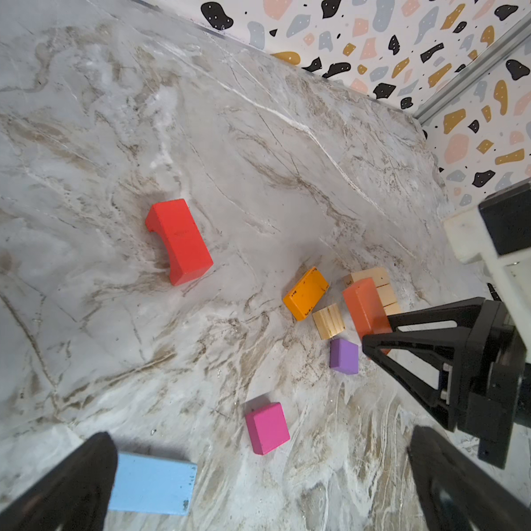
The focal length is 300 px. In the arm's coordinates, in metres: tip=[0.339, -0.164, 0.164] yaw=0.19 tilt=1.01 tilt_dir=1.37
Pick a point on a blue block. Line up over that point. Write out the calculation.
Blue block: pixel (153, 482)
Going straight down, the gripper lands at: (147, 438)
Error right in the image ≈ 0.004 m
Error up in the image ≈ -0.024 m
Image right, in the arm's axes = (cos(yaw), sin(yaw)) = (cos(0.19), sin(0.19)) = (0.982, 0.189)
Image up, in the arm's axes = (-sin(yaw), cos(yaw)) = (-0.189, 0.982)
Move = error right × image right + error up × image up = 0.004 × (0.982, 0.189) + (-0.024) × (-0.189, 0.982) = (0.008, -0.023) m
New position = tip + move = (0.339, -0.164) + (0.008, -0.023) = (0.347, -0.187) m
Length of the move = √(0.008² + (-0.023)²) = 0.024 m
Lined up before the move (within 0.02 m)? 0.024 ≥ 0.02, so no
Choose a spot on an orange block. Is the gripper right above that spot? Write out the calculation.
Orange block: pixel (365, 308)
Going straight down, the gripper lands at: (147, 438)
Error right in the image ≈ 0.141 m
Error up in the image ≈ 0.090 m
Image right, in the arm's axes = (cos(yaw), sin(yaw)) = (cos(0.19), sin(0.19)) = (0.982, 0.189)
Image up, in the arm's axes = (-sin(yaw), cos(yaw)) = (-0.189, 0.982)
Move = error right × image right + error up × image up = 0.141 × (0.982, 0.189) + 0.090 × (-0.189, 0.982) = (0.121, 0.115) m
New position = tip + move = (0.339, -0.164) + (0.121, 0.115) = (0.460, -0.049) m
Length of the move = √(0.121² + 0.115²) = 0.167 m
Lined up (within 0.02 m)? 0.167 ≥ 0.02, so no
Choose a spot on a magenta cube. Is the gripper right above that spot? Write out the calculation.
Magenta cube: pixel (265, 421)
Going straight down, the gripper lands at: (147, 438)
Error right in the image ≈ 0.091 m
Error up in the image ≈ 0.010 m
Image right, in the arm's axes = (cos(yaw), sin(yaw)) = (cos(0.19), sin(0.19)) = (0.982, 0.189)
Image up, in the arm's axes = (-sin(yaw), cos(yaw)) = (-0.189, 0.982)
Move = error right × image right + error up × image up = 0.091 × (0.982, 0.189) + 0.010 × (-0.189, 0.982) = (0.087, 0.027) m
New position = tip + move = (0.339, -0.164) + (0.087, 0.027) = (0.426, -0.137) m
Length of the move = √(0.087² + 0.027²) = 0.091 m
Lined up (within 0.02 m)? 0.091 ≥ 0.02, so no
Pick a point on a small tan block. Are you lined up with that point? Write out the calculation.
Small tan block: pixel (327, 317)
Going straight down, the gripper lands at: (147, 438)
Error right in the image ≈ 0.169 m
Error up in the image ≈ 0.108 m
Image right, in the arm's axes = (cos(yaw), sin(yaw)) = (cos(0.19), sin(0.19)) = (0.982, 0.189)
Image up, in the arm's axes = (-sin(yaw), cos(yaw)) = (-0.189, 0.982)
Move = error right × image right + error up × image up = 0.169 × (0.982, 0.189) + 0.108 × (-0.189, 0.982) = (0.146, 0.138) m
New position = tip + move = (0.339, -0.164) + (0.146, 0.138) = (0.485, -0.026) m
Length of the move = √(0.146² + 0.138²) = 0.201 m
Lined up (within 0.02 m)? 0.201 ≥ 0.02, so no
